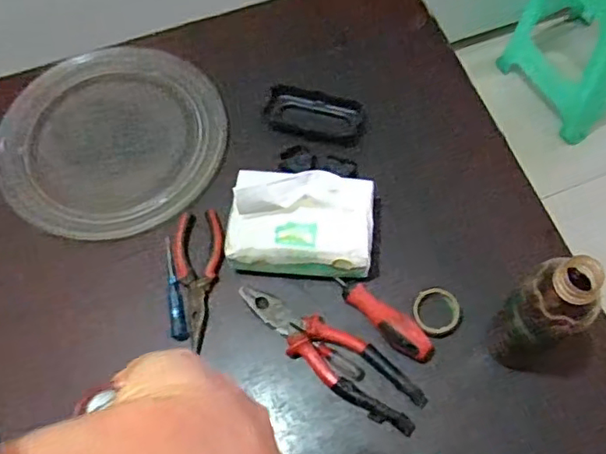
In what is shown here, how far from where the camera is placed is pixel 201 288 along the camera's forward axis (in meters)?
0.625

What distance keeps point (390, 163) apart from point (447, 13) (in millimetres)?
1036

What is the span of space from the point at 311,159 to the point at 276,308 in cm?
18.0

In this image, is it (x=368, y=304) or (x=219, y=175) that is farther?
(x=219, y=175)

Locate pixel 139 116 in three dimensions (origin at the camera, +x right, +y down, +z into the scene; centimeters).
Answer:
(-18.5, -12.9, 72.3)

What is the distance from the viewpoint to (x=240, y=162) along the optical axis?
2.244 ft

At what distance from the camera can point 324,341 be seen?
575mm

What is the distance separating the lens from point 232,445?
0.571ft

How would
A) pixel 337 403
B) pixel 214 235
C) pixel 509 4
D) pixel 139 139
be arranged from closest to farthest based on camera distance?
1. pixel 337 403
2. pixel 214 235
3. pixel 139 139
4. pixel 509 4

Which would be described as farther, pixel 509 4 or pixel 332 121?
pixel 509 4

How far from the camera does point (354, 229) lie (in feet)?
1.888

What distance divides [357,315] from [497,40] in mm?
1224

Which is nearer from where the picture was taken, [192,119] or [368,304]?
[368,304]

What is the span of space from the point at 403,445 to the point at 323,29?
0.517 m

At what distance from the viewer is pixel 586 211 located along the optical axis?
160.2 centimetres

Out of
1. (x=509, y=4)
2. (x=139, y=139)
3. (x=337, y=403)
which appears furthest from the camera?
(x=509, y=4)

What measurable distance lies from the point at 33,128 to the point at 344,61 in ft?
1.210

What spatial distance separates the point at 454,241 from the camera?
2.116ft

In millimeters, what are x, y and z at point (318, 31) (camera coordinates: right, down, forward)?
(22, -254, 768)

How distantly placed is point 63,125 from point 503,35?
3.977 feet

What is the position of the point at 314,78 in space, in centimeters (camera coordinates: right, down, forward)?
(1.7, -18.6, 74.1)

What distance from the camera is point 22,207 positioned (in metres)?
0.686

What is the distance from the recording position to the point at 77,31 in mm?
1166
